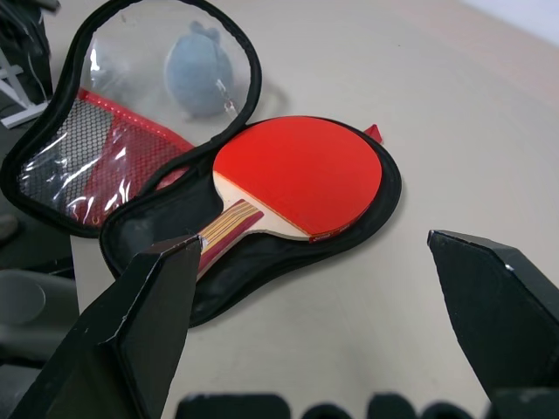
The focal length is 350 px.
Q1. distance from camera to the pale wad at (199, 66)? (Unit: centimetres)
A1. 33.9

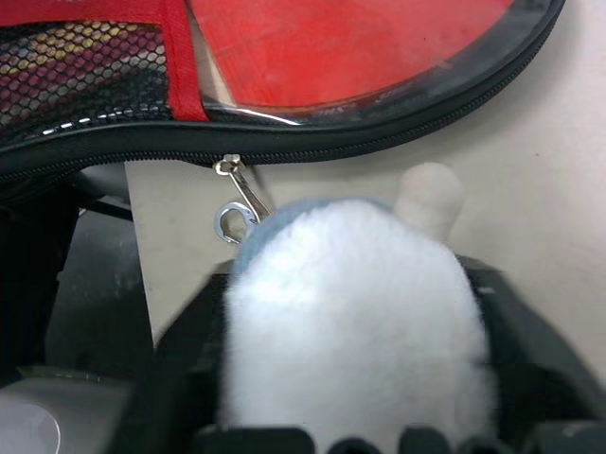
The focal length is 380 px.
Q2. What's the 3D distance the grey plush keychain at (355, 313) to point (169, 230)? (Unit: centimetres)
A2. 10.3

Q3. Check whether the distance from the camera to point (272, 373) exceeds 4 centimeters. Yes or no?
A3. yes

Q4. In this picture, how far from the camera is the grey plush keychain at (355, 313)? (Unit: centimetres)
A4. 6.4

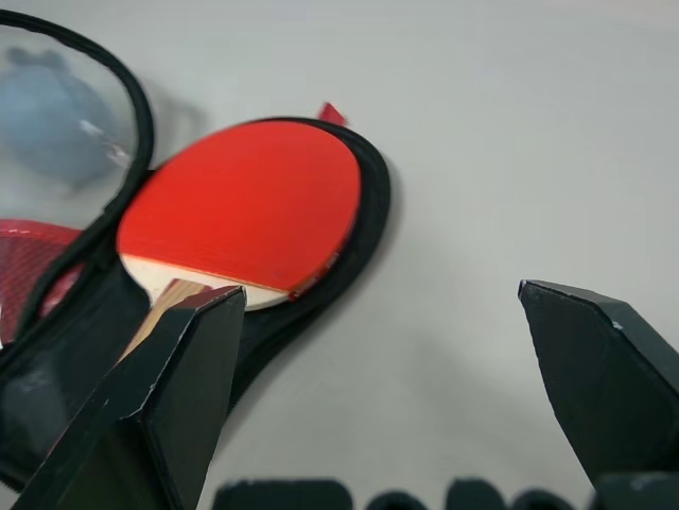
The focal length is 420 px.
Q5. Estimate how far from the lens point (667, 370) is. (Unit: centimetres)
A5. 6.1

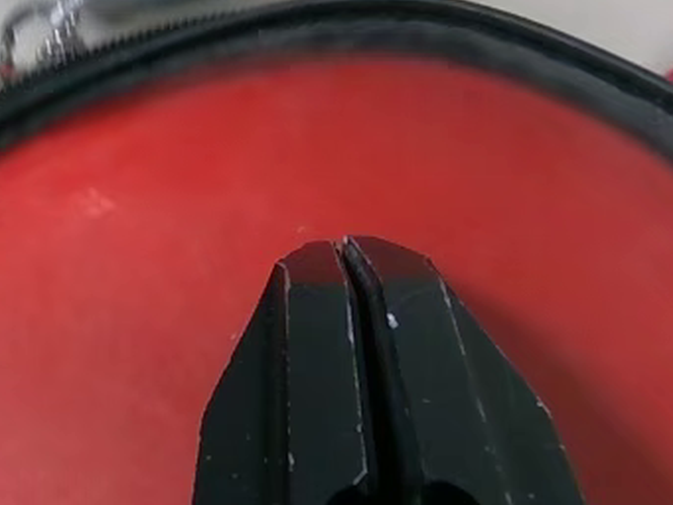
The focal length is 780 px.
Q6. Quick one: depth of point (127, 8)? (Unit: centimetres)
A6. 15.6

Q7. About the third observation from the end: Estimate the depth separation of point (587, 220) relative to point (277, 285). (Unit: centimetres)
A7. 7.3

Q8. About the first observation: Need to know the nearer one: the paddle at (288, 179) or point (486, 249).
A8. point (486, 249)

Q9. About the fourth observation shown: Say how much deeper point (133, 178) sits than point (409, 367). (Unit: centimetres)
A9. 4.9

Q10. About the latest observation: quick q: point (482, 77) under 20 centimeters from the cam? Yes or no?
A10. yes

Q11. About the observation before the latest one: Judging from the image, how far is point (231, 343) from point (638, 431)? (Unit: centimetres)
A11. 7.7

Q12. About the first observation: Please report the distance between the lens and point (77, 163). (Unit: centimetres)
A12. 30.2

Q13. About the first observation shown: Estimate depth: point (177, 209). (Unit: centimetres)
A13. 27.4

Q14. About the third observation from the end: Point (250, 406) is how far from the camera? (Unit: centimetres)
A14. 6.3

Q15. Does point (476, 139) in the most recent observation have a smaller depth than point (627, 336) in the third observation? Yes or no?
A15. no

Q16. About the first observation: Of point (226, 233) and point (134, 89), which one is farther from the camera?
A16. point (134, 89)

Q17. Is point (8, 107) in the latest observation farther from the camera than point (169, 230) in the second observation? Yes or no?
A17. no

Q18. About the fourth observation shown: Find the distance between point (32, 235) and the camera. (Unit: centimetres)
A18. 11.7

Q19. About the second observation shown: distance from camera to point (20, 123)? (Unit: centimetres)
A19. 13.9

